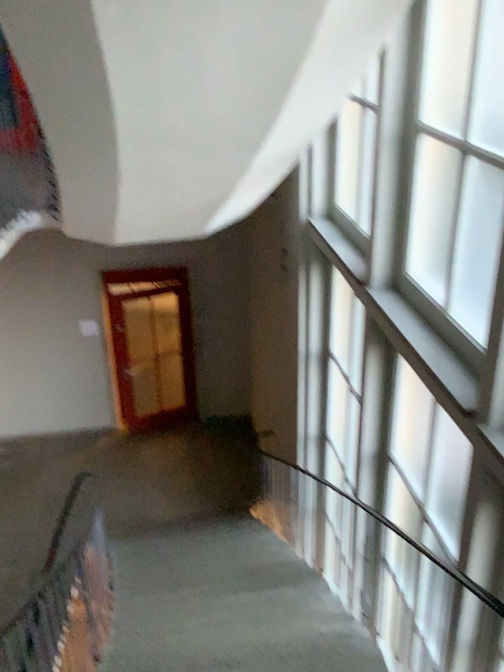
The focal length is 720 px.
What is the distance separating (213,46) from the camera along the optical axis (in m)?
2.64

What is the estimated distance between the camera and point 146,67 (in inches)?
110

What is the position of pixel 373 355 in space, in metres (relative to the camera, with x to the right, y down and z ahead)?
(0.81, 0.13, 4.79)

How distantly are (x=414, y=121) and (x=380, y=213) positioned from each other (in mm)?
551

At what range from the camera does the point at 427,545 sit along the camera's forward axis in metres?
4.43

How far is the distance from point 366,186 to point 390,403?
1.45 metres

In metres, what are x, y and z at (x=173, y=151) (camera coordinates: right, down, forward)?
(-0.40, -0.94, 3.76)

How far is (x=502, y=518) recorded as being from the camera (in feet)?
10.0

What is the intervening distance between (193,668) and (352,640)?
1.00 m

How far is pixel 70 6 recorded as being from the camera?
2402 millimetres

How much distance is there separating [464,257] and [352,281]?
128 centimetres

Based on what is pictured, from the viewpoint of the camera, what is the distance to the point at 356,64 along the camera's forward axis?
3078 millimetres

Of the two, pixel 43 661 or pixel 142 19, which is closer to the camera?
pixel 142 19

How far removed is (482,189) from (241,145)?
123cm

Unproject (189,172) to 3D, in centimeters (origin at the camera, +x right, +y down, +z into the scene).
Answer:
(-35, -92, 413)

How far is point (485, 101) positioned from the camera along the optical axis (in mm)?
3207

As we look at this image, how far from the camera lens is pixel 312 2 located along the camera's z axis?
7.86 feet

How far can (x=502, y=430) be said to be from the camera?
291 centimetres

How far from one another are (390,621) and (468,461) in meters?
1.55
